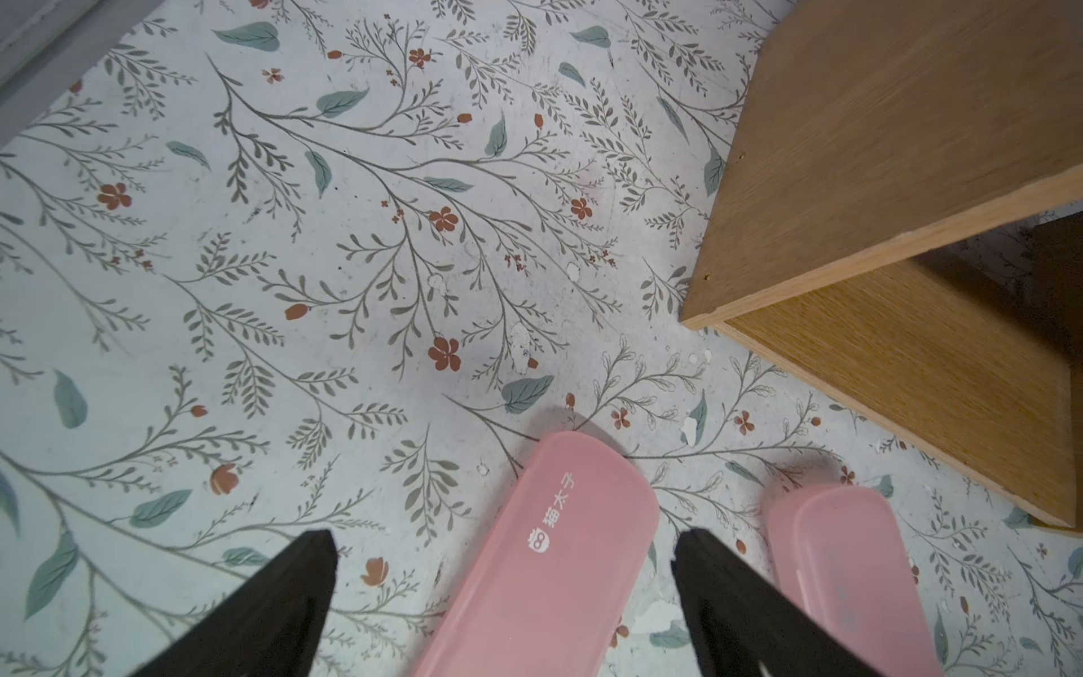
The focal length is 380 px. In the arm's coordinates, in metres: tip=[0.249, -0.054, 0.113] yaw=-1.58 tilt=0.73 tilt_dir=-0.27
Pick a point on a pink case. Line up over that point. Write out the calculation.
Pink case: at (539, 602)
Where the gripper would land: (469, 488)
Error right in the picture ≈ 0.032 m
Error up in the picture ≈ -0.047 m
Picture right, in the arm's axes = (cos(yaw), sin(yaw)) = (cos(-1.58), sin(-1.58)) = (-0.009, -1.000)
Picture up, in the arm's axes = (-sin(yaw), cos(yaw)) = (1.000, -0.009)
Move = error right × picture right + error up × picture up = 0.032 × (-0.009, -1.000) + (-0.047) × (1.000, -0.009) = (-0.047, -0.032) m
New position = tip + move = (0.249, -0.054) + (-0.047, -0.032) = (0.202, -0.086) m
Length of the move = √((-0.047)² + (-0.032)²) = 0.057 m
Lined up before moving (within 0.02 m)? 0.057 ≥ 0.02, so no
